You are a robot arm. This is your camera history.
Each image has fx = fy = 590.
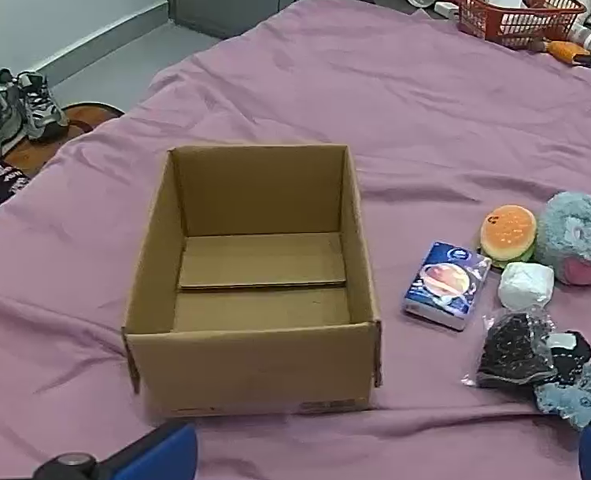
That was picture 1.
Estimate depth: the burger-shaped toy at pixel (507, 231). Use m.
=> 0.484m
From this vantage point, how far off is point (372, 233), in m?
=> 0.528m
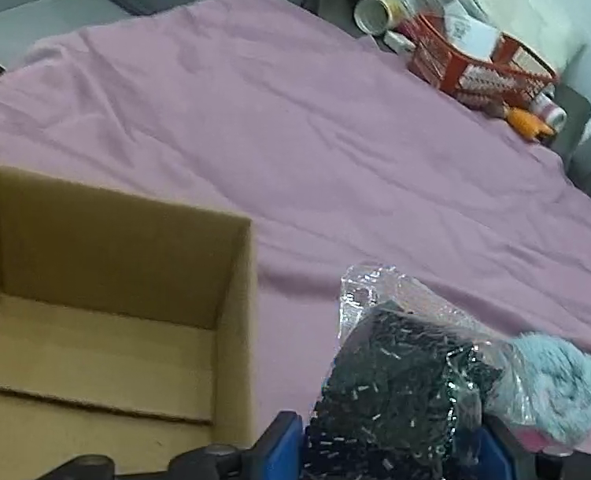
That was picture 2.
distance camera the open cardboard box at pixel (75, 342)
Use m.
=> 0.320m
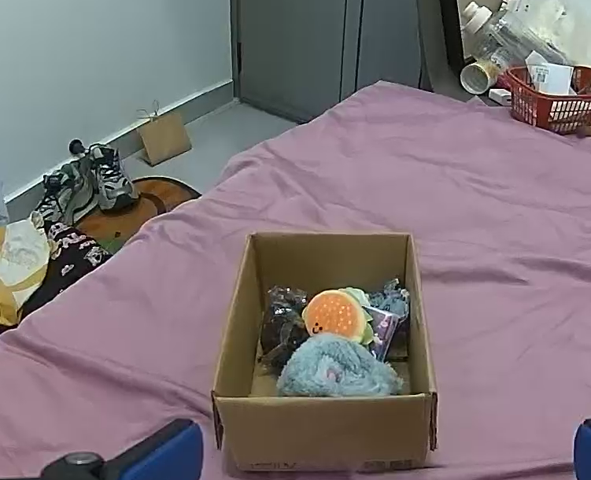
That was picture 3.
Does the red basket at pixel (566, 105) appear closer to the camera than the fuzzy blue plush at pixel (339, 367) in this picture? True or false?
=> false
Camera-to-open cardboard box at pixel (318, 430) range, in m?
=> 0.392m
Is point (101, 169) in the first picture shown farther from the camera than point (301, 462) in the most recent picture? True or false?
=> true
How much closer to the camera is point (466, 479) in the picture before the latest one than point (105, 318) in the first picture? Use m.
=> 0.343m
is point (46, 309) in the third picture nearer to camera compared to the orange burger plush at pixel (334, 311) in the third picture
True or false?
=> false
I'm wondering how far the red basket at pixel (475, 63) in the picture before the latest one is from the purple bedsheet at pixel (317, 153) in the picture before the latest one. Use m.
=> 0.287m
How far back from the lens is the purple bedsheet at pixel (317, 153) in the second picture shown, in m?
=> 0.522m
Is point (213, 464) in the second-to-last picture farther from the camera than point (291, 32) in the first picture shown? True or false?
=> false
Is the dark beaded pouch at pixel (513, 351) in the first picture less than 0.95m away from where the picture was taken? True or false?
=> true
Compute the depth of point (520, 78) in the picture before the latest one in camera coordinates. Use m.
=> 0.739m
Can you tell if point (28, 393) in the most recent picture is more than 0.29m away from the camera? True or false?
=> true
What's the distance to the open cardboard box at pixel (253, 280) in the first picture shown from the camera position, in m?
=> 0.482m
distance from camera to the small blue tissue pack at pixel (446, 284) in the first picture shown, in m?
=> 0.451m
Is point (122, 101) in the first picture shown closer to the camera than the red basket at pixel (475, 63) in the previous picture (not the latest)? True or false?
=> false
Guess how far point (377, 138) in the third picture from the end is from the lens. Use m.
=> 0.629m
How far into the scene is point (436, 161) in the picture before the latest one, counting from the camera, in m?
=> 0.583m
